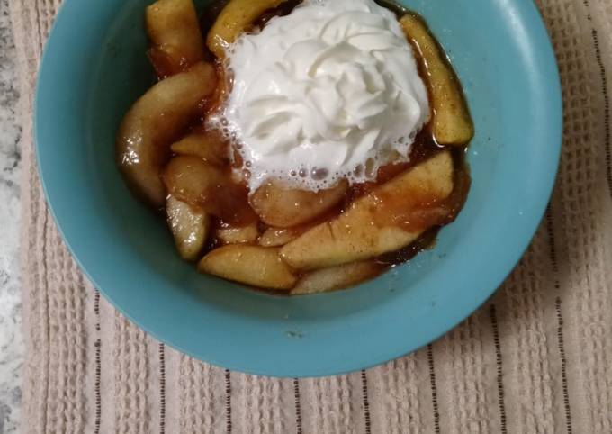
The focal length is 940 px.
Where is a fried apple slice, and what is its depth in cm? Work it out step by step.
Location: (378, 220)
Endpoints: (292, 266), (452, 178)
Size in the image = √((452 - 292)² + (266 - 178)²) = 183 px
Real size ≈ 5.3 cm
Depth = focal length · real size / size in the image = 940 · 5.3 / 183 = 27.2 cm
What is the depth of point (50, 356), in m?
0.298
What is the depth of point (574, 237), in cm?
30.3
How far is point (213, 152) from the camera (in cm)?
28.5
